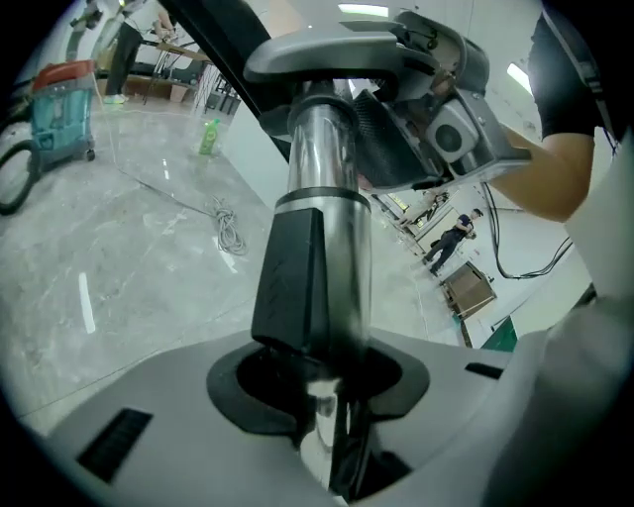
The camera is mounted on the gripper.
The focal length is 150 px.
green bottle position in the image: (208, 136)
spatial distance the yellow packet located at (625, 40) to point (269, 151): no yellow packet in view
